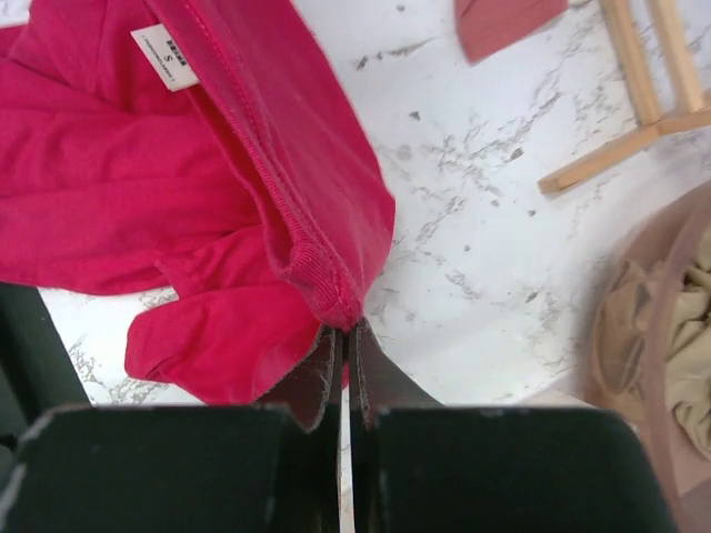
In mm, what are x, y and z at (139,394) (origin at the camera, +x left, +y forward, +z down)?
(152, 307, 91)

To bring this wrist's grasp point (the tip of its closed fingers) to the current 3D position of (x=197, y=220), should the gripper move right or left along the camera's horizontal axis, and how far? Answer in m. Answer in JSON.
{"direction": "left", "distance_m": 0.100}

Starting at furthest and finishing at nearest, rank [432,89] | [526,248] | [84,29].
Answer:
1. [526,248]
2. [432,89]
3. [84,29]

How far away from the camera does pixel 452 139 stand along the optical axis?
1.193ft

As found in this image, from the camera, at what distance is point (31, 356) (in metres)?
0.291

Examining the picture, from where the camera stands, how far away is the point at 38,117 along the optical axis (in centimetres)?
26.2

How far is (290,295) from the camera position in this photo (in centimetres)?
29.9

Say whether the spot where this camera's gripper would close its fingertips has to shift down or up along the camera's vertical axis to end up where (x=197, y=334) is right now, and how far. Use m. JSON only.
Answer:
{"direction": "down", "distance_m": 0.025}

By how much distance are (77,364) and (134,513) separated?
0.322 meters

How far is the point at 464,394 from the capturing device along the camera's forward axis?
14.99 inches

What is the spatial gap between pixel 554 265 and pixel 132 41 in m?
0.374

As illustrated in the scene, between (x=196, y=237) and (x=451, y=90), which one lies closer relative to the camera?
(x=196, y=237)

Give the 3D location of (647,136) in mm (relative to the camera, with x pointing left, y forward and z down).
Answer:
(-270, 395, -121)

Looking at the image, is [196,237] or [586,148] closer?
[196,237]

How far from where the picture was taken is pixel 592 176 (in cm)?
38.2

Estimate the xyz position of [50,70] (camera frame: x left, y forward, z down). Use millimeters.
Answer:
(185, 263, -120)

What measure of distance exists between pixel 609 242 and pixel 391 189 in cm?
23.0

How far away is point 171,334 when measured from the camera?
288mm

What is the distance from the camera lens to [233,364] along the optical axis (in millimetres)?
292

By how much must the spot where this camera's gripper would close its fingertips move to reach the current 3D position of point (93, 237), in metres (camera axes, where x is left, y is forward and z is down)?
(0.161, 0.122, -0.040)

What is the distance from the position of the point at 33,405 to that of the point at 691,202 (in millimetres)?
579

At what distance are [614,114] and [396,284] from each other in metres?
0.272

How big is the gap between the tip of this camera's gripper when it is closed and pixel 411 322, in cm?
22.1

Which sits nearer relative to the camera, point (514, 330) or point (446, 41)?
point (446, 41)

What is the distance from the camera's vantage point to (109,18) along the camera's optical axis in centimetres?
25.4

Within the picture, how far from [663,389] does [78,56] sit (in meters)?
0.436

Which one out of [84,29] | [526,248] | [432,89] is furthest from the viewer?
[526,248]
